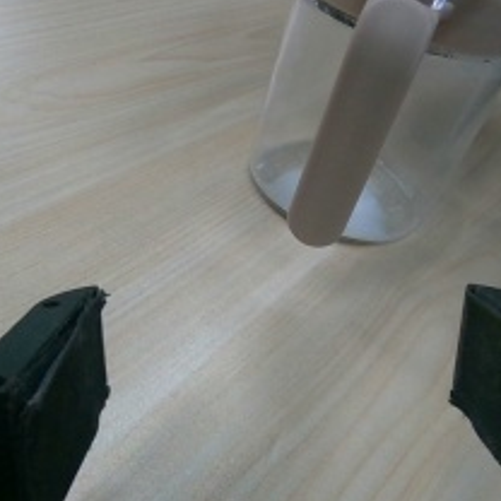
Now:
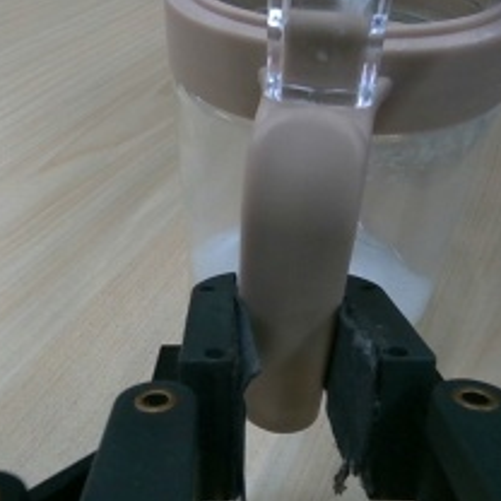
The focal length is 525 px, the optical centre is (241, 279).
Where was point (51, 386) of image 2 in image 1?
[132, 192]
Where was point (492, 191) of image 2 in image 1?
[496, 178]
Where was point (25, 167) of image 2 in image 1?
[131, 53]
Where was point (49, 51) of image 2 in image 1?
out of view
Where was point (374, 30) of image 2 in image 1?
out of view
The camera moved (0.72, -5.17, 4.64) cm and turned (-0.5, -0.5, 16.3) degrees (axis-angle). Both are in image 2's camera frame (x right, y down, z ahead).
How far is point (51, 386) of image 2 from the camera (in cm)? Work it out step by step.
In image 1: (132, 192)
Lens distortion: small
With the camera's turn undone = (132, 192) rotated by (0.5, 0.5, -16.3) degrees = (116, 221)
Shift in y = 221 - 386 = -165 px
Pixels from centre = 221 - 279 = -58 px
Depth = (focal length × move down - pixels from centre × move ahead) / shift = (525 × (-5.17) - (-58) × 4.64) / (-165) = (-2714.25 - (-269.12)) / (-165) = -2445.13 / (-165) = 14.8 cm
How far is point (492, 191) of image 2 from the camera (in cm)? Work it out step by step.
In image 1: (496, 178)
Lens distortion: small
With the camera's turn undone = (496, 178) rotated by (0.5, 0.5, -16.3) degrees = (463, 104)
Shift in y = 104 - 191 = -87 px
Pixels from centre = 104 - 279 = -175 px
Depth = (focal length × move down - pixels from centre × move ahead) / shift = (525 × (-5.17) - (-175) × 4.64) / (-87) = (-2714.25 - (-812)) / (-87) = -1902.25 / (-87) = 21.9 cm
